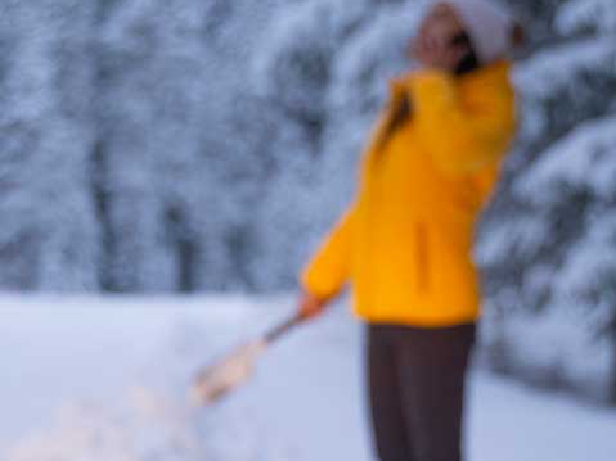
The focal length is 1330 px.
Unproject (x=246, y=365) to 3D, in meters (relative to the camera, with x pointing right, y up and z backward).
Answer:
(-0.22, -0.50, -5.04)

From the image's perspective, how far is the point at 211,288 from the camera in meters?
40.4

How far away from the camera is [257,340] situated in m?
4.72

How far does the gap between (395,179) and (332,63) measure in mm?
8576

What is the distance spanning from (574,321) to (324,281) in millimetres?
8921

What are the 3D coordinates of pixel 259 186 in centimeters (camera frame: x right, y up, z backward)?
(-132, 128, -3985)

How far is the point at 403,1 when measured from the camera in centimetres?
1151

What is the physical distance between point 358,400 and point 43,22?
28273 mm

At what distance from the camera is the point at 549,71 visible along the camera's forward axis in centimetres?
919

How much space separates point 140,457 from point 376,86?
660 cm

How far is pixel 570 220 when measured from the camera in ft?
32.8

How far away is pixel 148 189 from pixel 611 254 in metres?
28.3

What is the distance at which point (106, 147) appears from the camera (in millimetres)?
37104

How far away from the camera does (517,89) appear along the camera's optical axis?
9.47 meters

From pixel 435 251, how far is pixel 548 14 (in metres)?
6.67

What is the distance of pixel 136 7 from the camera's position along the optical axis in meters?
36.7

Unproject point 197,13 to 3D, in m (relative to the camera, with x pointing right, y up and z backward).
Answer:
(-2.92, 6.01, -37.95)

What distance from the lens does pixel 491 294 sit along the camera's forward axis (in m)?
11.4
